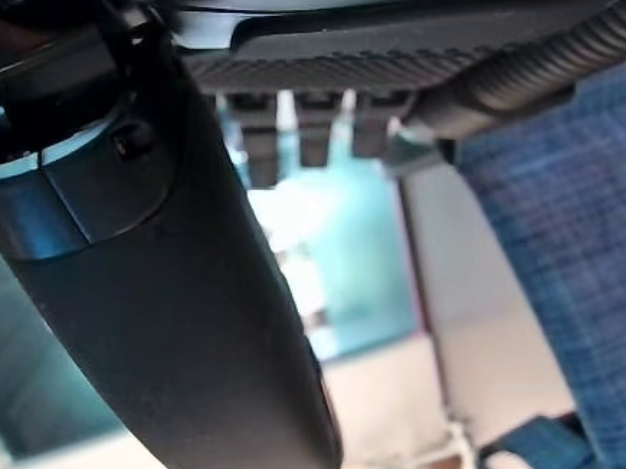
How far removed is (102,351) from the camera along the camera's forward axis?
0.063 meters

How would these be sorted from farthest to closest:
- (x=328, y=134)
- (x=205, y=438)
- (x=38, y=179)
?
(x=328, y=134)
(x=205, y=438)
(x=38, y=179)

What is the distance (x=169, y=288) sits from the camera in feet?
0.194

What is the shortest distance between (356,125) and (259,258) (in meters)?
0.076

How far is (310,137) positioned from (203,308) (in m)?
0.080

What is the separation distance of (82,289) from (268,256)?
0.027 m

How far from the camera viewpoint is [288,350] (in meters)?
0.071

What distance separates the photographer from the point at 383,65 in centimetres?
7.3

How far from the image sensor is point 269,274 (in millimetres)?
68

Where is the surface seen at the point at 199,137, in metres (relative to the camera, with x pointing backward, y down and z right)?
(-0.059, -0.013, -0.016)

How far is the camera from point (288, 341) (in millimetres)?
71

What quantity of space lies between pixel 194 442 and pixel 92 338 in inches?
1.04

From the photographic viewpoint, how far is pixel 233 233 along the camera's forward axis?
0.204 ft

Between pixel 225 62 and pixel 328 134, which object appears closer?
pixel 225 62

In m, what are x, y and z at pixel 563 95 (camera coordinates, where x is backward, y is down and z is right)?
(-0.123, -0.036, 0.064)

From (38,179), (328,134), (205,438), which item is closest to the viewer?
(38,179)

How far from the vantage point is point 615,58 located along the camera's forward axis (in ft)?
0.294

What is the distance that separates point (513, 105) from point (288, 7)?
0.092 m

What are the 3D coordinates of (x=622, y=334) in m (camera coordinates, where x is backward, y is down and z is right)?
(-0.226, 0.047, 0.144)

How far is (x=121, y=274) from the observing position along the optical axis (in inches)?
2.24

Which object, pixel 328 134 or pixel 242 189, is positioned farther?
pixel 328 134
